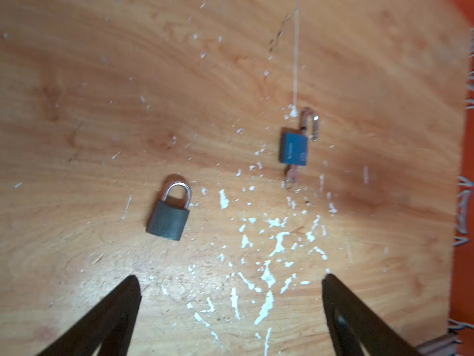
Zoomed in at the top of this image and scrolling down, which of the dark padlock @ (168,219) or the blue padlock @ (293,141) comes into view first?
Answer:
The blue padlock
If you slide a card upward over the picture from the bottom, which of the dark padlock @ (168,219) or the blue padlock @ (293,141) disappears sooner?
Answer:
The dark padlock
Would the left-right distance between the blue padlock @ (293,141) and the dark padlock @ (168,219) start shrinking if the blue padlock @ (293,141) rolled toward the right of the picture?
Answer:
No
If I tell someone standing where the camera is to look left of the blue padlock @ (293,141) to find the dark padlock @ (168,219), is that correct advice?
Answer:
Yes
